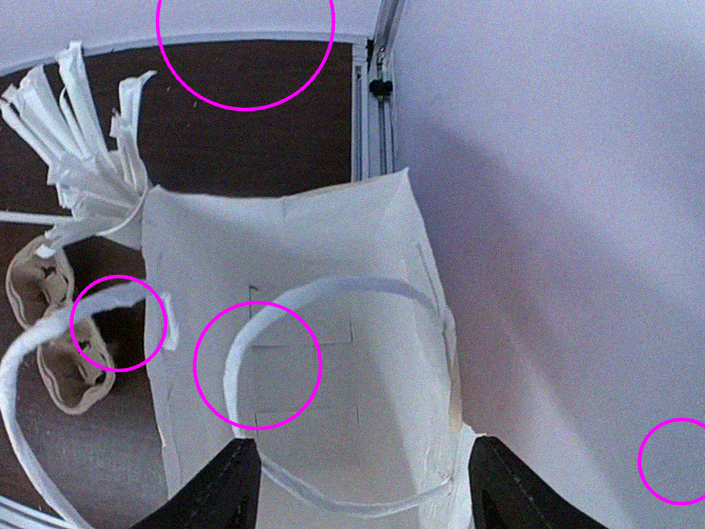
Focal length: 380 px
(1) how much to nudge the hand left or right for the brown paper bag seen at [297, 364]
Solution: left by 0.068 meters
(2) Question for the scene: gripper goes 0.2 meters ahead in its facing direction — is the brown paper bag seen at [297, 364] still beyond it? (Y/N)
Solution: Y
